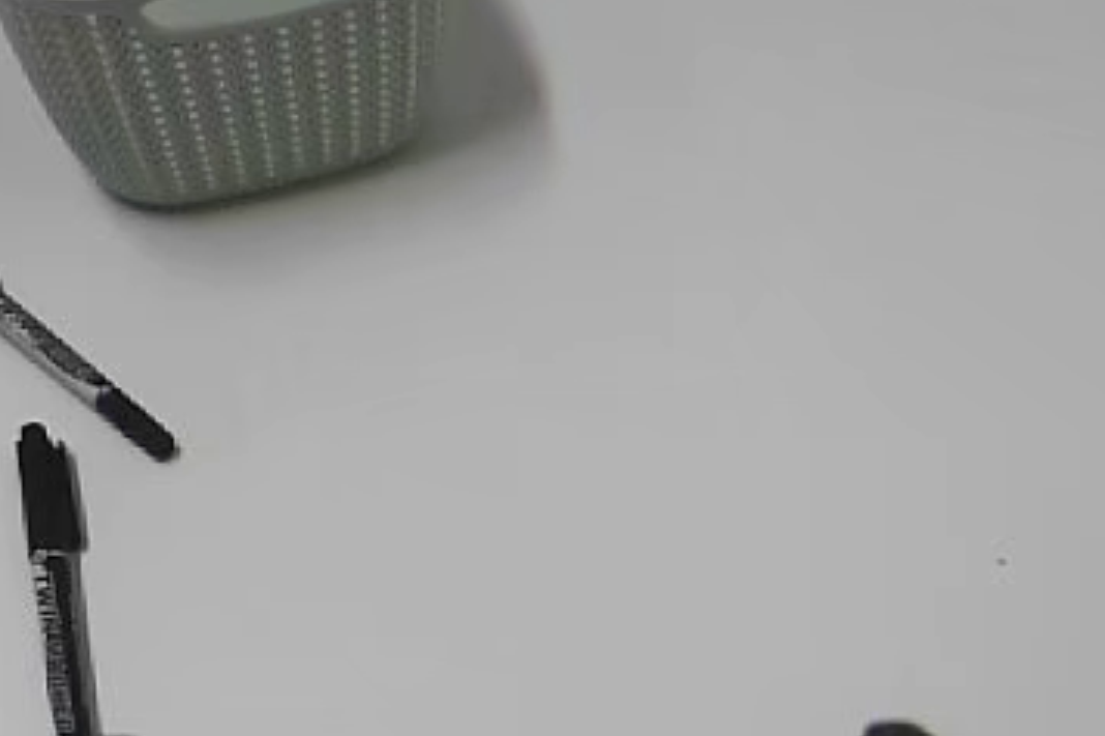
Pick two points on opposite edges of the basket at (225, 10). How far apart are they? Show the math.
Physical size ≈ 13.2 cm
Edges: (4, 23), (442, 23)
Apparent size = 442 - 4 = 438 px
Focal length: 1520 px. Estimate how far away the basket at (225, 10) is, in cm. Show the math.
Distance from the camera = focal length · physical size / apparent size = 1520 · 13.2 / 438 = 45.8 cm
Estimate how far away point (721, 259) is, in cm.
49.6
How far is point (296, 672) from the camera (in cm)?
40.4
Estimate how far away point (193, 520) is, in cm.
43.6
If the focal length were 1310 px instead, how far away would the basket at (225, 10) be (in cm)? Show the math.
Distance from the camera = focal length · physical size / apparent size = 1310 · 13.2 / 438 = 39.5 cm
